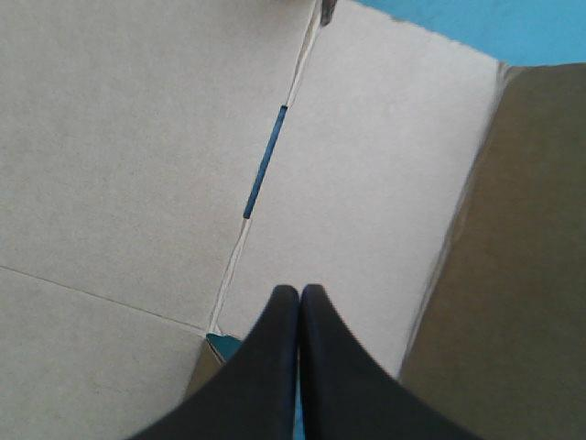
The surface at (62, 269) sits 0.221 m from the camera.
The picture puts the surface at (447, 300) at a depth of 0.230 m.
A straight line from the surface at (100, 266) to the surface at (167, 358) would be 0.057 m long.
